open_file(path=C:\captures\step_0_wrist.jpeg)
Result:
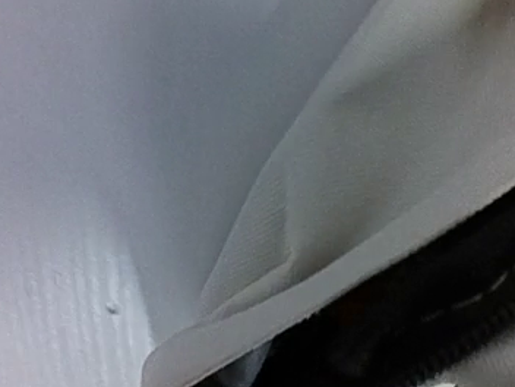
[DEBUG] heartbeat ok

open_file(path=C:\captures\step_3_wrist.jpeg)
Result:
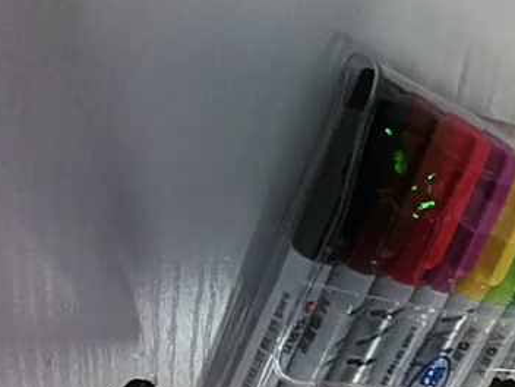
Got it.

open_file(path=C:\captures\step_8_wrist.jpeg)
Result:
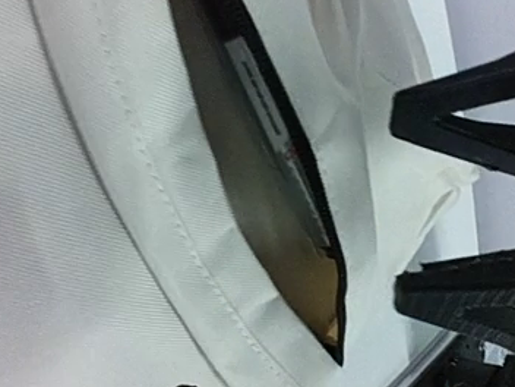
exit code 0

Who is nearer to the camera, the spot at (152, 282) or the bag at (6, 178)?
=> bag at (6, 178)
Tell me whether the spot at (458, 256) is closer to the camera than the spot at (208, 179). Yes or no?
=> No.
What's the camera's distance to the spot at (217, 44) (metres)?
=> 0.172
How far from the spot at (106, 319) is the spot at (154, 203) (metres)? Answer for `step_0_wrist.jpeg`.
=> 0.041
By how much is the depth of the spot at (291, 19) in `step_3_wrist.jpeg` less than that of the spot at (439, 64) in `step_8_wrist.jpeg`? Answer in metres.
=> 0.426
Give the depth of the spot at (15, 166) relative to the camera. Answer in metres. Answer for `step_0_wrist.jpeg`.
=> 0.126
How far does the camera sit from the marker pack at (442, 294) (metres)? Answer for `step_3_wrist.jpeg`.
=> 0.120
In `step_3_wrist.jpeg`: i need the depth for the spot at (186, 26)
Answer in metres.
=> 0.094
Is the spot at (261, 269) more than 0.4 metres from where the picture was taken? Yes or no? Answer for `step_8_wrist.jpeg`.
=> No.
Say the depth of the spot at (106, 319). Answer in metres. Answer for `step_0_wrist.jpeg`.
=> 0.146
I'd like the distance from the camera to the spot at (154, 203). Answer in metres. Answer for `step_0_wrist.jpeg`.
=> 0.137
